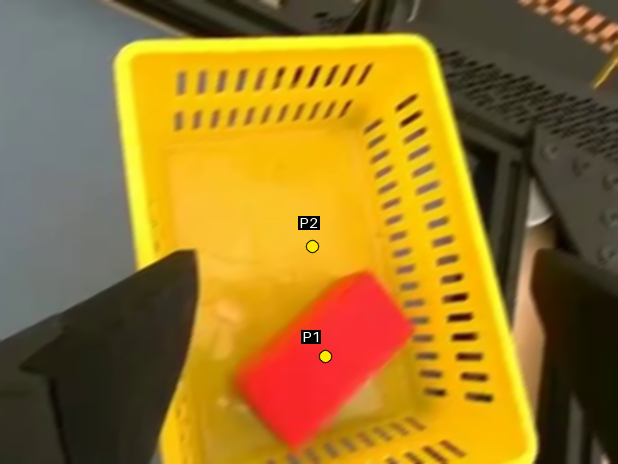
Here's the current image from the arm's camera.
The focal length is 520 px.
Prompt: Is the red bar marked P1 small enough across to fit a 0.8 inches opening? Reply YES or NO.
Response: NO

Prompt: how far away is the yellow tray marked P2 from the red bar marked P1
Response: roughly 2.0 inches

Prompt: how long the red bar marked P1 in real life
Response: Around 2.5 inches, longest side.

